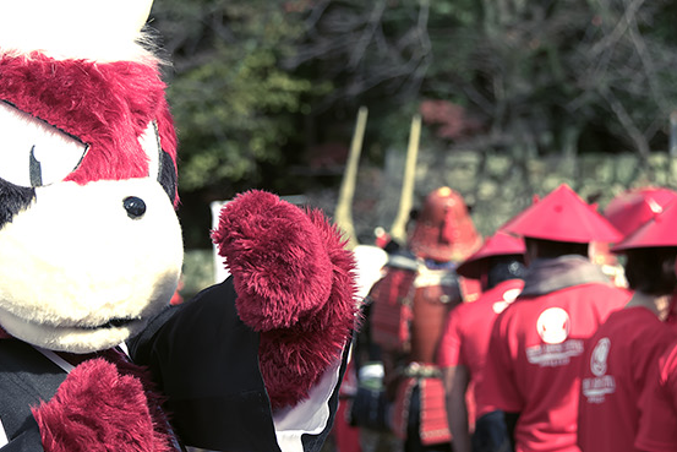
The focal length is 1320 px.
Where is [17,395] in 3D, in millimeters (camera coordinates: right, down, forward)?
(-495, 262, 2055)

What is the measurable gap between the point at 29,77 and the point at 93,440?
60 centimetres

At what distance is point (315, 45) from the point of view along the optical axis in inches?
649

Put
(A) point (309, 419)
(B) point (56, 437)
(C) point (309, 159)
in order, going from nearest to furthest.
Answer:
(B) point (56, 437) < (A) point (309, 419) < (C) point (309, 159)

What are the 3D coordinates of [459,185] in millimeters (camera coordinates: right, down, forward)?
(1432, -473, 15551)

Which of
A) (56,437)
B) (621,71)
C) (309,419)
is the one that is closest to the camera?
(56,437)

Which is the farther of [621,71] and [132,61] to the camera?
[621,71]

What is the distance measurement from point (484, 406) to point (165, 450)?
3142 mm

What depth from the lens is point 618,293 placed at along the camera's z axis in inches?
192

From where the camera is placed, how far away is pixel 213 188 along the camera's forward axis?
18.8 m

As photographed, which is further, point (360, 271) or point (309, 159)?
point (309, 159)

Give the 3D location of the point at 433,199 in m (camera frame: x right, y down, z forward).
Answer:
(0.55, -0.15, 7.64)

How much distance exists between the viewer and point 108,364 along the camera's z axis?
73.3 inches

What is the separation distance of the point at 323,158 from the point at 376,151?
3.01 ft

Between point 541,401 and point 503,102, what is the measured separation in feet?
36.3

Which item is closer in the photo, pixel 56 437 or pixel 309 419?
pixel 56 437

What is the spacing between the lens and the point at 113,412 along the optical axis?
1780 millimetres

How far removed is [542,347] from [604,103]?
38.7ft

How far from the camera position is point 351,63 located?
610 inches

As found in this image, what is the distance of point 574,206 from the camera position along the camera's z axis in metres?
4.89

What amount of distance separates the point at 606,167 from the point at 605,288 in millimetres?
11092

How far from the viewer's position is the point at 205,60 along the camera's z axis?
1623cm

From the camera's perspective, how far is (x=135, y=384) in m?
1.82
